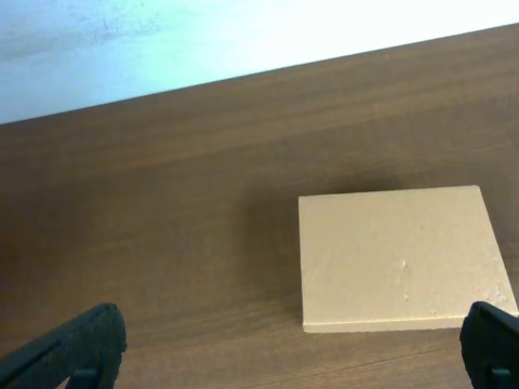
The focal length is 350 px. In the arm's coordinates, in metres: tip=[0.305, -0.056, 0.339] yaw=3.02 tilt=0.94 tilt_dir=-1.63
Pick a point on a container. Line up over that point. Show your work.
Container: pixel (401, 259)
Where the gripper would land: (322, 364)
Offset right in the image ~ 0.082 m
Offset up in the image ~ 0.091 m
Image right, in the arm's axes = (cos(yaw), sin(yaw)) = (cos(3.02), sin(3.02)) = (-0.993, 0.121)
Image up, in the arm's axes = (-sin(yaw), cos(yaw)) = (-0.121, -0.993)
Move = offset right * image right + offset up * image up = 0.082 * (-0.993, 0.121) + 0.091 * (-0.121, -0.993) = (-0.092, -0.080) m
New position = tip + move = (0.305, -0.056) + (-0.092, -0.080) = (0.213, -0.136) m
Length of the move = sqrt((-0.092)**2 + (-0.080)**2) = 0.122 m
Already lined up (within 0.02 m)? 0.122 >= 0.02, so no
